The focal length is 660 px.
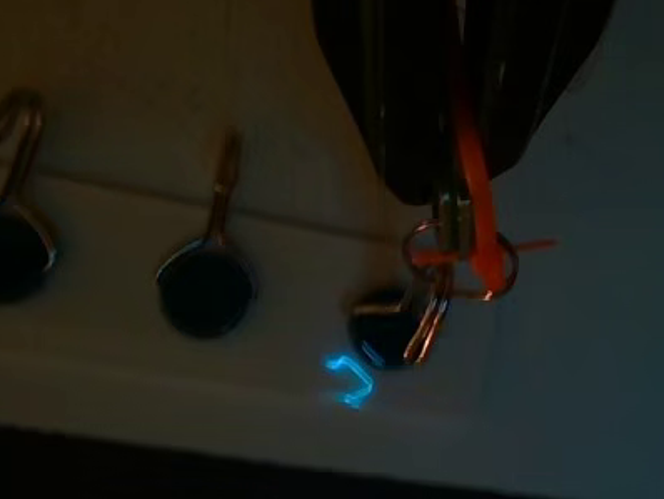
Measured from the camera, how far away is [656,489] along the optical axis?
7.76 inches

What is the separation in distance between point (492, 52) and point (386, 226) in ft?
0.349

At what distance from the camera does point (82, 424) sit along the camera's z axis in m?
0.181

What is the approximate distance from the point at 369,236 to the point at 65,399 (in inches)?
3.61

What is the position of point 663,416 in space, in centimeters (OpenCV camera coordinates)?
(10.3, 5.2, 19.5)

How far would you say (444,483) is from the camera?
19.0 cm

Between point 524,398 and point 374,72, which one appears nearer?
point 374,72

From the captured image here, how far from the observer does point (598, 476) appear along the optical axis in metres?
0.195

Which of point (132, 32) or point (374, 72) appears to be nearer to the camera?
point (374, 72)

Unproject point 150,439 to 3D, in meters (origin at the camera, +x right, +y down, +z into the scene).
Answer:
(-0.049, 0.052, 0.183)

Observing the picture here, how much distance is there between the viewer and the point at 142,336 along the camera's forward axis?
181 mm

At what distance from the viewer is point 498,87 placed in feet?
0.251

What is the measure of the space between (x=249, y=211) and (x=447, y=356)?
0.069 m

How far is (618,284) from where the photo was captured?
0.190 meters

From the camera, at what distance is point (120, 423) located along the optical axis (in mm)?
182

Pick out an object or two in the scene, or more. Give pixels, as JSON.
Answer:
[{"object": "keys", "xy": [447, 259]}]

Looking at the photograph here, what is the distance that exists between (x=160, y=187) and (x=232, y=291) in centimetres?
3.3
